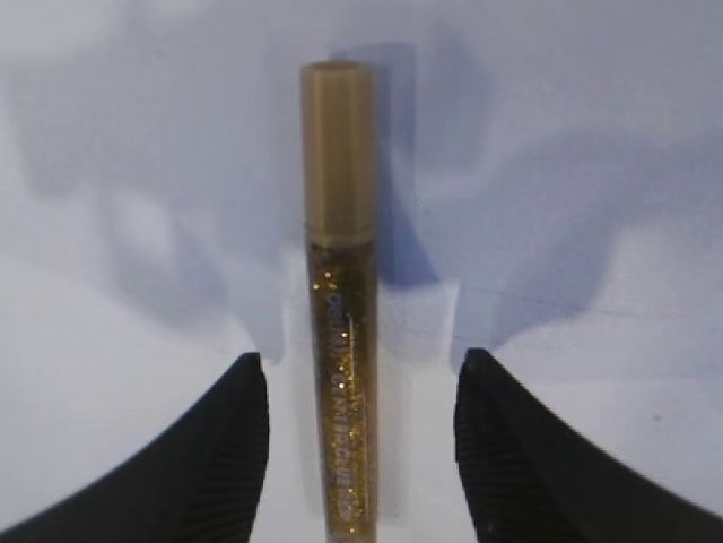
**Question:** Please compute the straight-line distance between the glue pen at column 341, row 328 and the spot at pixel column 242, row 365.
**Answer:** 2.1 cm

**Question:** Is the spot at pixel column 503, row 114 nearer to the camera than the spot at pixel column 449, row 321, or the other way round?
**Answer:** The spot at pixel column 503, row 114

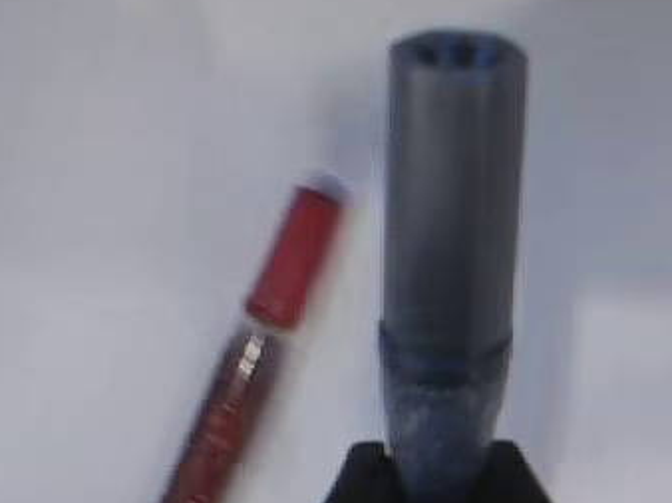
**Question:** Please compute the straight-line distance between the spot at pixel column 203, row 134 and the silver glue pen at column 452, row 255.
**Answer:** 17.1 cm

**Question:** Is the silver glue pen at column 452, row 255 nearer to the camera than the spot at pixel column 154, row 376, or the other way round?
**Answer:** The silver glue pen at column 452, row 255

